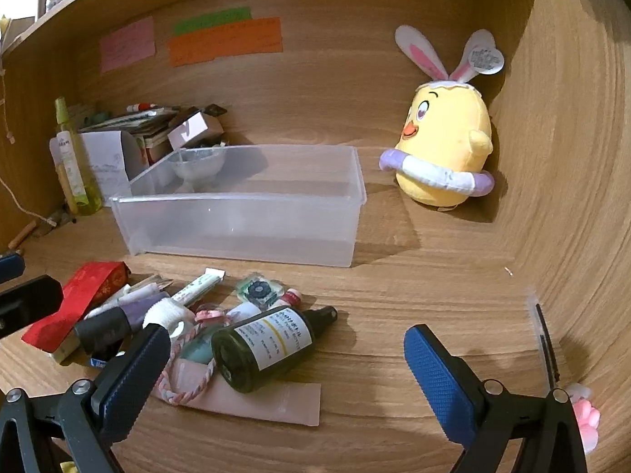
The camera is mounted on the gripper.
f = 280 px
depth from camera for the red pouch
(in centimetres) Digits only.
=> 22.0
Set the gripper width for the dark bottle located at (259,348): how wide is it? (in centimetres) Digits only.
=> 3.8
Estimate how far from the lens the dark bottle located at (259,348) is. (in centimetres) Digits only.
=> 14.5
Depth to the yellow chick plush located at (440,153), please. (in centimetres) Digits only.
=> 27.7
